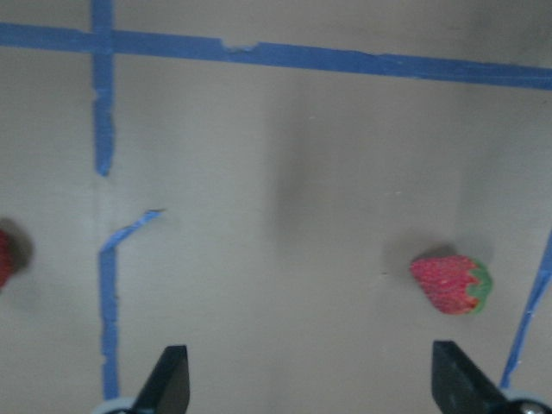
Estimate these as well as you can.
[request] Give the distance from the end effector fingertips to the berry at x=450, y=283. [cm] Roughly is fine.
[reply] 9
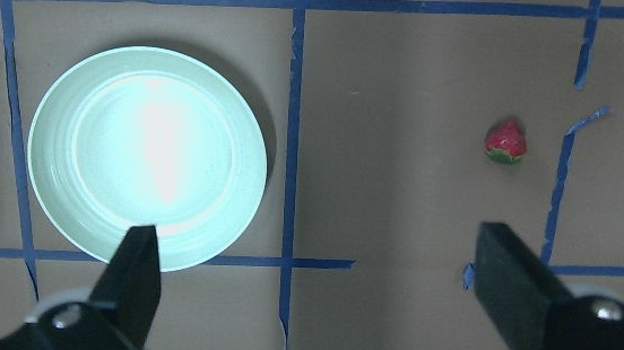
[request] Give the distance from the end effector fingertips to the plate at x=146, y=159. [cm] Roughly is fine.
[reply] 32
